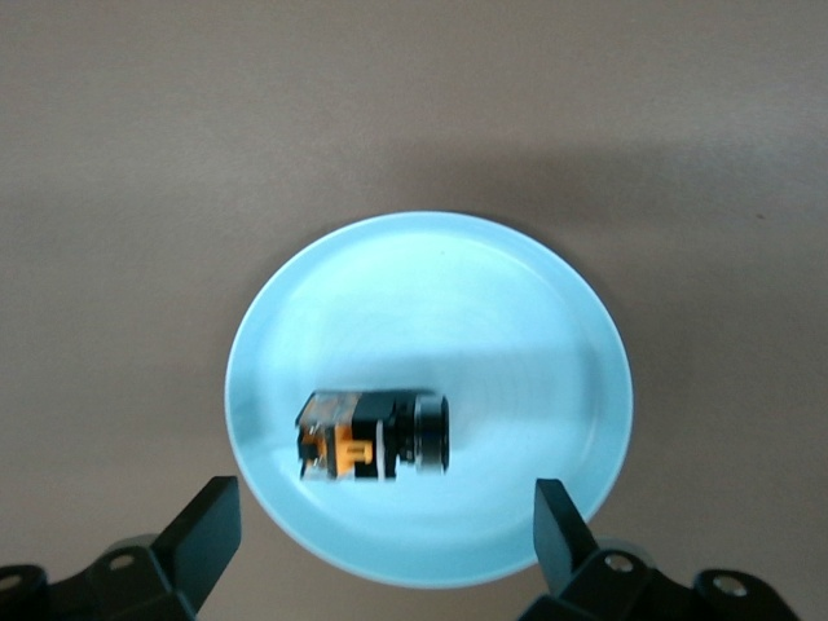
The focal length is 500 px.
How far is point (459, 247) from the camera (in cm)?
21.7
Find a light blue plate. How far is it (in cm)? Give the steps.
Pixel: (427, 252)
Endpoints: (225, 400), (633, 400)
Size in the image = 633 − 225 = 408 px
Actual size ≈ 18.4 cm
Depth = focal length × actual size ÷ size in the image = 500 × 18.4 ÷ 408 = 22.5 cm
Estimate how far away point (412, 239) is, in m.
0.216
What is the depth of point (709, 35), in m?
0.201
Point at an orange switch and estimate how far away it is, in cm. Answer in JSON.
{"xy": [373, 439], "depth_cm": 21.2}
